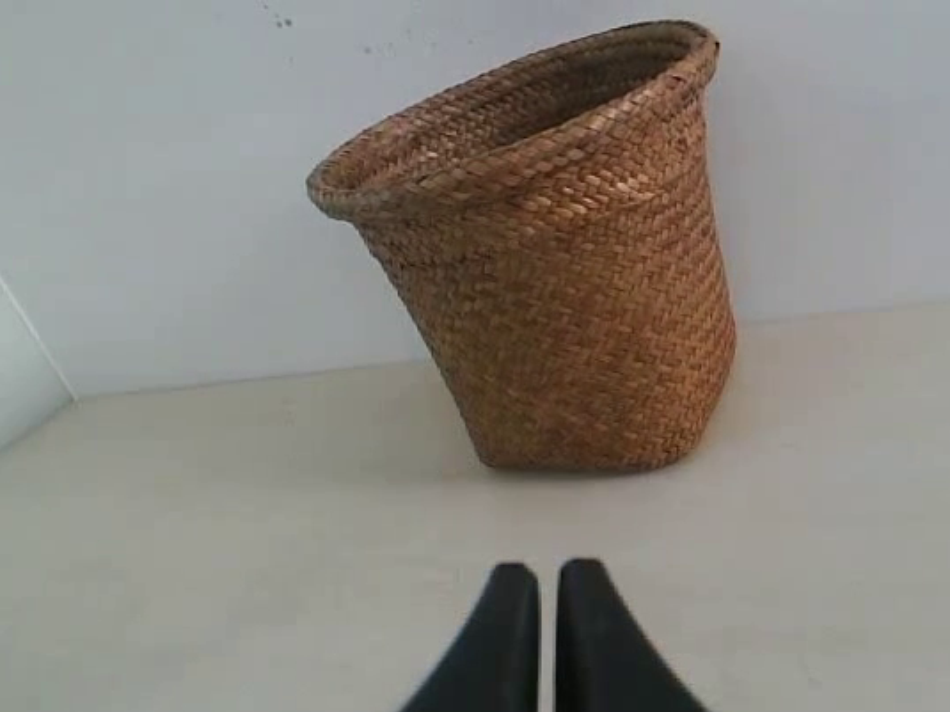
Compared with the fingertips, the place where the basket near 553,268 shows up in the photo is higher.
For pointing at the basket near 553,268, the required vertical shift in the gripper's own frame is down.
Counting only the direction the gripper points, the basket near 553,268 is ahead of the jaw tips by 37.8 cm.
